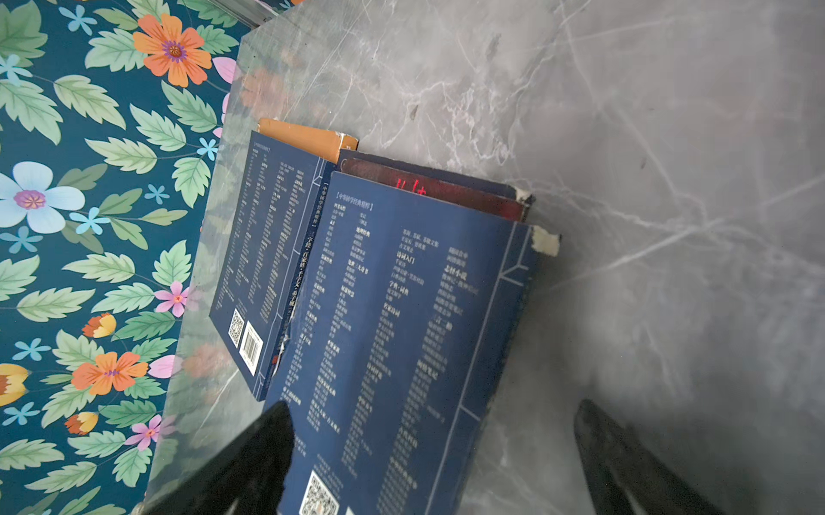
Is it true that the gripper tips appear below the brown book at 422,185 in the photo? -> Yes.
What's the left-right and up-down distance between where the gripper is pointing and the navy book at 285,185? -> Left by 114 mm, up by 30 mm.
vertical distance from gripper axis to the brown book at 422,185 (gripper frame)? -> Up by 48 mm.
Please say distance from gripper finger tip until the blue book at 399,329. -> 50 mm.
